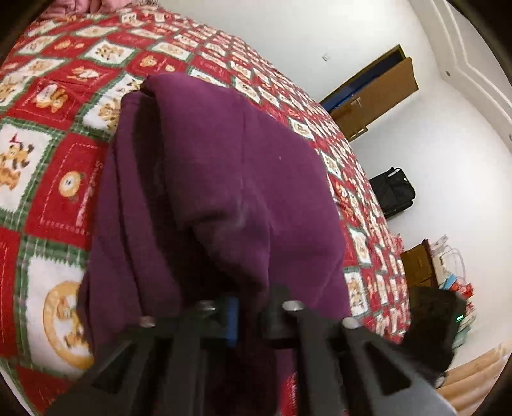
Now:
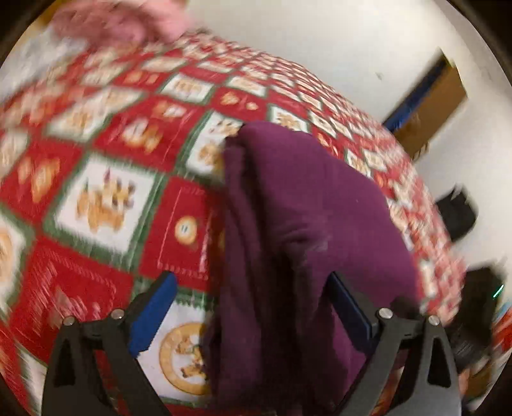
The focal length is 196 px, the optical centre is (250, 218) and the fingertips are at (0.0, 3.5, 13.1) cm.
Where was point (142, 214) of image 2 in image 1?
[34, 172]
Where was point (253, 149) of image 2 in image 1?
[158, 95]
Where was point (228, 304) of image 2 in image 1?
[99, 259]
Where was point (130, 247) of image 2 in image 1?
[20, 206]
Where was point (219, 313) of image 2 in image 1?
[89, 269]
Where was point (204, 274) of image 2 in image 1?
[80, 228]
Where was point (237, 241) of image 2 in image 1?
[113, 188]
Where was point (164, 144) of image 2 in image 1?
[68, 104]
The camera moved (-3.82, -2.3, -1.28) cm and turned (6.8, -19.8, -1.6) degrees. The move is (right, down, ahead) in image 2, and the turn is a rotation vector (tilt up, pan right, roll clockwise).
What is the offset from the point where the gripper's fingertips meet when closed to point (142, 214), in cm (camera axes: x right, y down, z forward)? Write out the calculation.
Same point in image 1: (34, 172)
Lens distortion: too large to triangulate
Estimated depth ≈ 13.4 cm
Right of the camera ≈ -8.3 cm
Down from the camera ≈ -0.3 cm
Offset = (right, down, depth) − fingertips = (-8.3, -0.3, 13.4) − (0.0, 3.5, 13.1) = (-8.3, -3.8, 0.3) cm
Between the fingers? no
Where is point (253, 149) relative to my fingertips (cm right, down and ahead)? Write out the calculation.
Same point in image 1: (158, 95)
Lens distortion: too large to triangulate
Estimated depth ≈ 15.8 cm
Right of the camera ≈ 0.3 cm
Down from the camera ≈ -5.8 cm
Offset = (right, down, depth) − fingertips = (0.3, -5.8, 15.8) − (0.0, 3.5, 13.1) = (0.3, -9.3, 2.7) cm
Between the fingers? no
